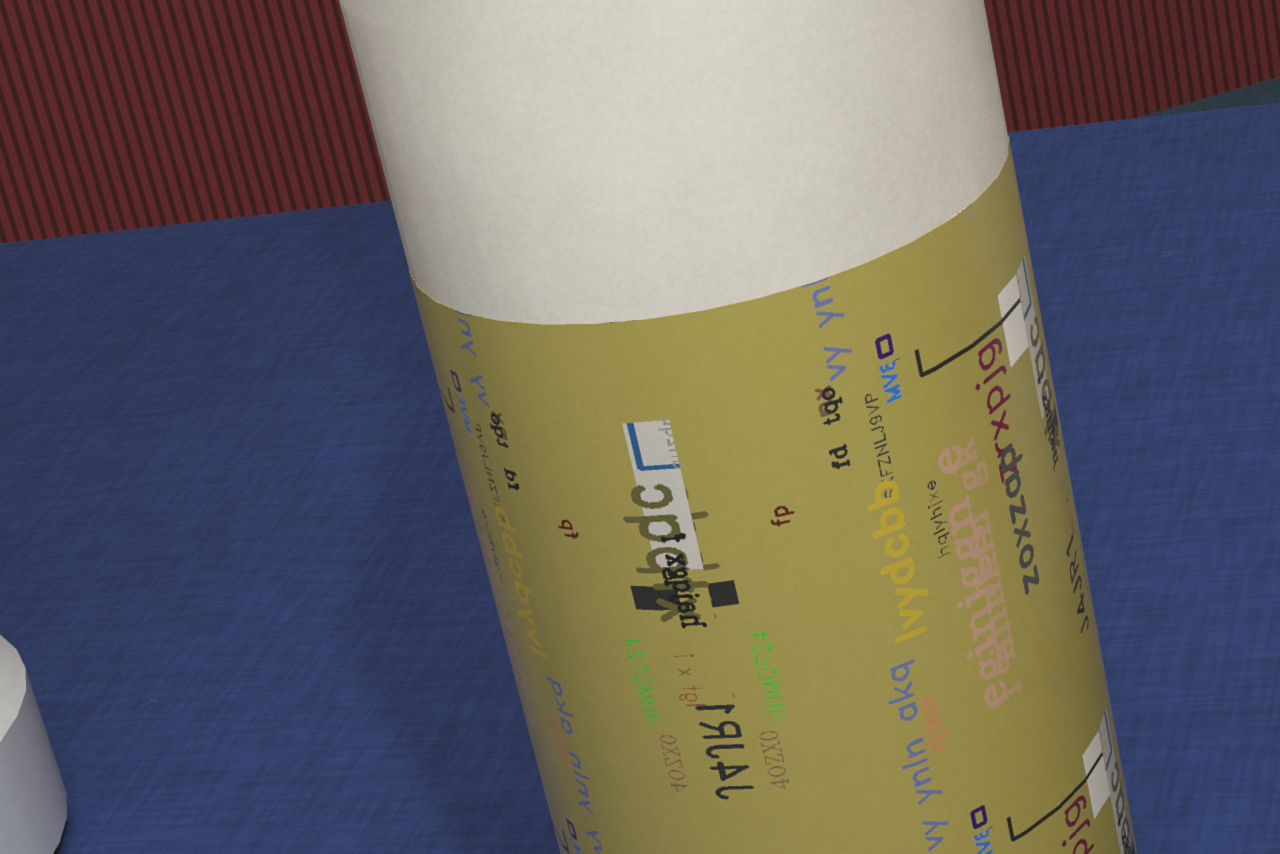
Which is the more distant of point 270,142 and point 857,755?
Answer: Farther: point 270,142
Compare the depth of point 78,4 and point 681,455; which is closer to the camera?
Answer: Point 681,455 is closer.
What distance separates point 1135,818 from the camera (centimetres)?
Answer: Around 54.2cm.
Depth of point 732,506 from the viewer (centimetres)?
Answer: The depth is 38.7cm.
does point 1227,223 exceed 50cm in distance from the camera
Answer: yes
